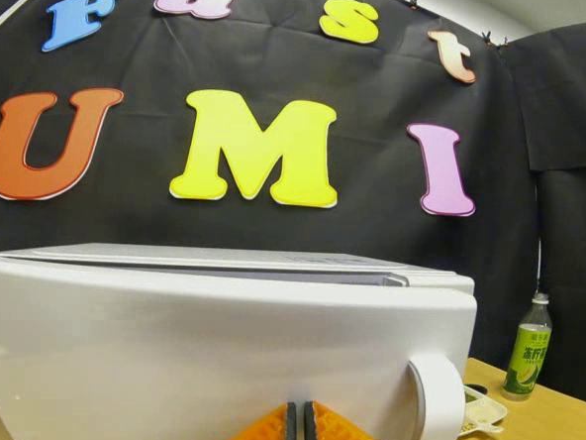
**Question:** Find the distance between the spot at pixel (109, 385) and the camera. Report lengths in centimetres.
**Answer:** 11.8

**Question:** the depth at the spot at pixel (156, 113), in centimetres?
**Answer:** 59.5

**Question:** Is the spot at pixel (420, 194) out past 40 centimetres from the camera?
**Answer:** Yes.

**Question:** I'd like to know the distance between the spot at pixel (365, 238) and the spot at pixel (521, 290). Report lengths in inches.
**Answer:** 23.1

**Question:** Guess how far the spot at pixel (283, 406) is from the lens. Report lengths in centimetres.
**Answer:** 12.3

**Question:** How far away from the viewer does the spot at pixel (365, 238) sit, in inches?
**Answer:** 26.1

